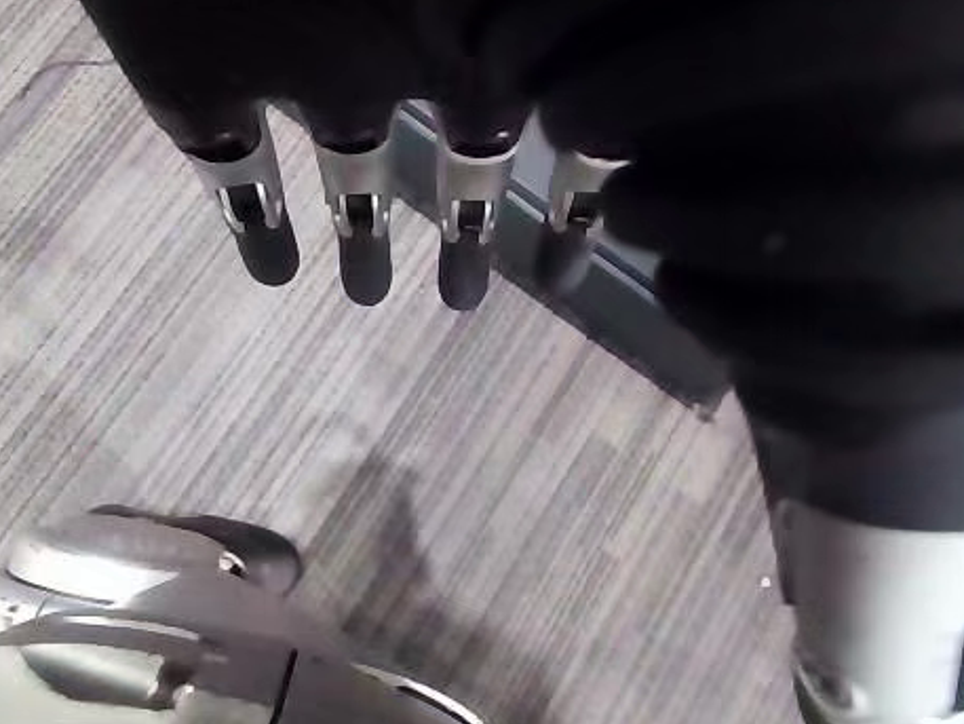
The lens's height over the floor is 59.5 cm.
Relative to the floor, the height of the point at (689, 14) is 54.9 cm.
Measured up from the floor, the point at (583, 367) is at 0.0 cm.
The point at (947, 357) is 54.7 cm above the floor.
